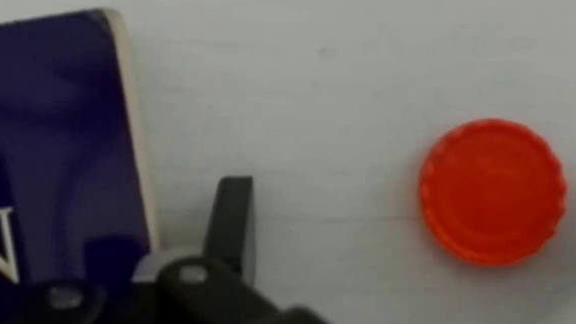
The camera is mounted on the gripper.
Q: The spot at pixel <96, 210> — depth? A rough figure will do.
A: Approximately 5 inches.
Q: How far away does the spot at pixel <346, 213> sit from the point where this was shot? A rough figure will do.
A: 7 inches.
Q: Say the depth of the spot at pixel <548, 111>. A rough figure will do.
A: 6 inches from the camera.
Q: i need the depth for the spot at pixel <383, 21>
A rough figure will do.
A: The spot at pixel <383, 21> sits about 6 inches away.
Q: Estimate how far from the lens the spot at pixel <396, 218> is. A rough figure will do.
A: Estimated at 7 inches.
